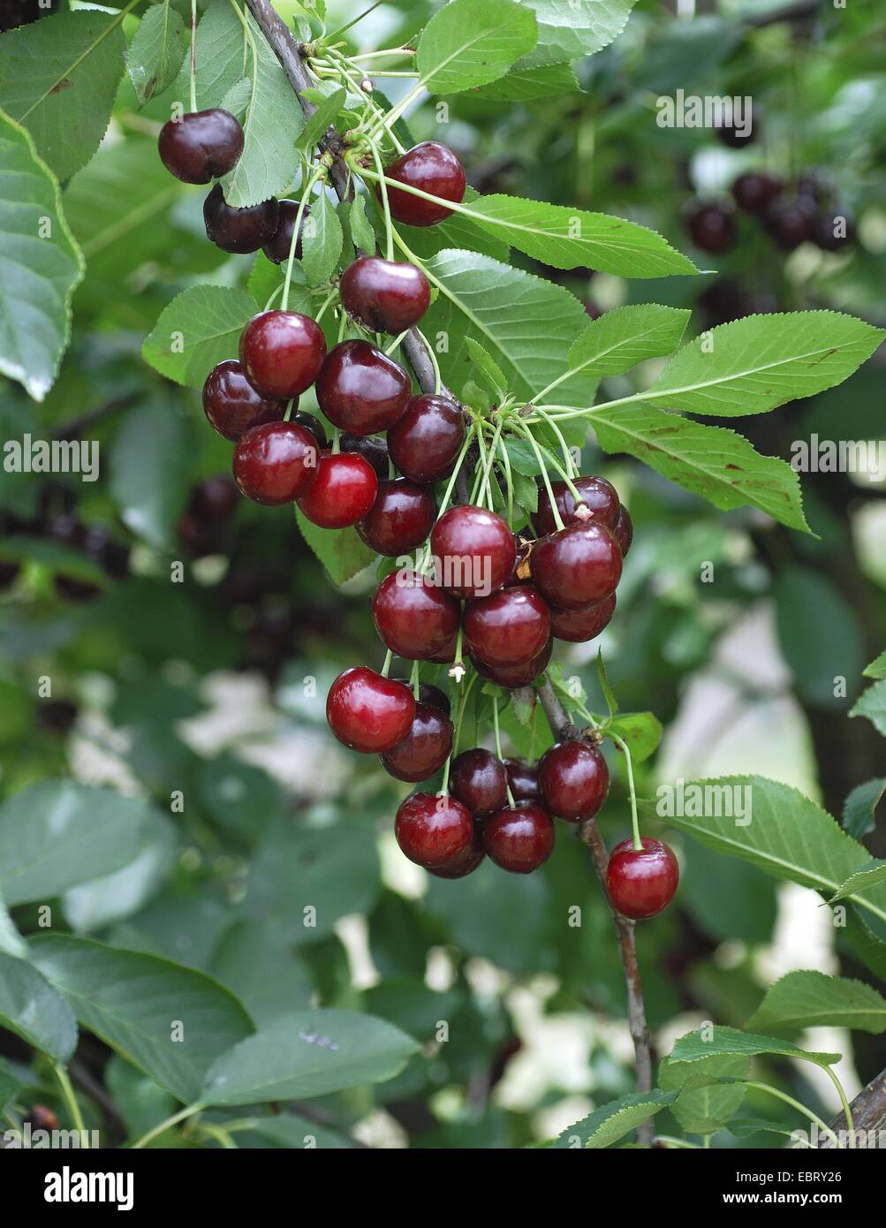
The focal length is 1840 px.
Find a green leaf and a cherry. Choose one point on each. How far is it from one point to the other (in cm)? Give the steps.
Green leaf: at (308, 1057), depth ≈ 49.5 cm
Cherry: at (362, 388), depth ≈ 40.0 cm
Gap across the image ≈ 17.0 cm
Depth gap = 49.5 - 40.0 = 9.5 cm
Distance = sqrt(gap across the image^2 + depth gap^2) = sqrt(17.0^2 + 9.5^2) = 19.5 cm
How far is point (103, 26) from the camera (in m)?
0.470
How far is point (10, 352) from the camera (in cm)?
37.4
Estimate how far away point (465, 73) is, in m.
0.426
